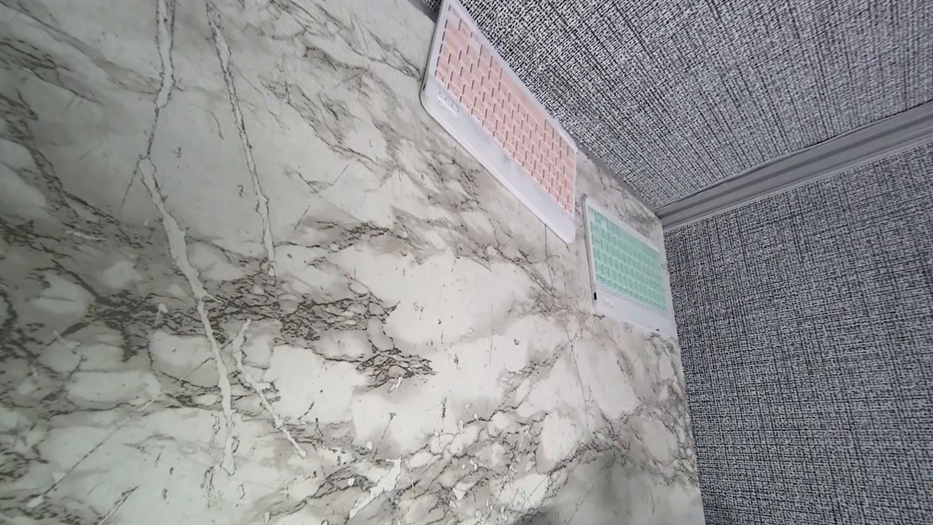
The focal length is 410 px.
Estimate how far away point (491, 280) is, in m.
0.377
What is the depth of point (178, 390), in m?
0.196
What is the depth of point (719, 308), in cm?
70.4
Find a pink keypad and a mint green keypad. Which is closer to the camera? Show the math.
Pink keypad: at (490, 93), depth ≈ 42.9 cm
Mint green keypad: at (628, 267), depth ≈ 58.3 cm
Depths: 42.9 < 58.3
Closer to the camera: pink keypad
